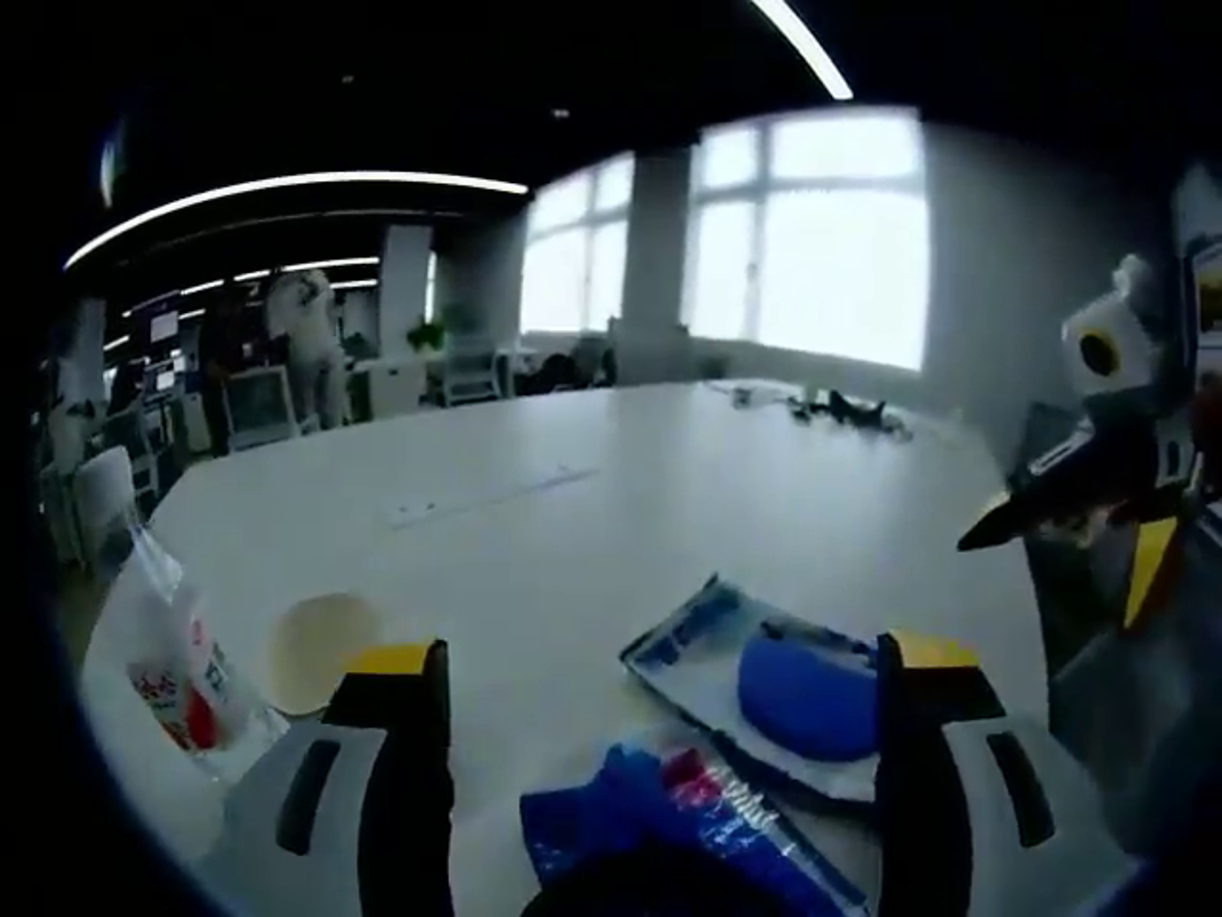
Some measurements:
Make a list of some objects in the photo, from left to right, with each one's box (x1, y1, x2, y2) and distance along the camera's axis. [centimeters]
1. green potted plant: [407, 317, 445, 353], 299.7 cm
2. office chair: [443, 336, 504, 407], 298.8 cm
3. blue sponge: [739, 636, 878, 760], 19.0 cm

